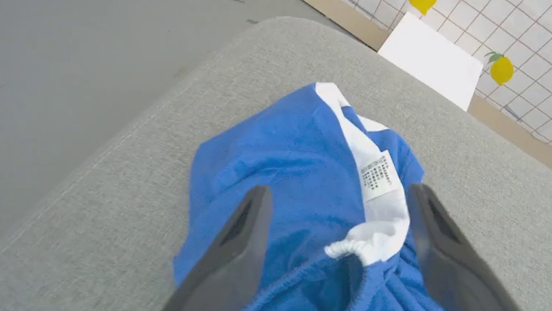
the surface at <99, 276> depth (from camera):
22.0 centimeters
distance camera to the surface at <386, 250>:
16.6 centimeters
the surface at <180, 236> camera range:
23.6 centimeters
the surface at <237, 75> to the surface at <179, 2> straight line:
60.9 centimeters
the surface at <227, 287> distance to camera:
7.8 centimeters
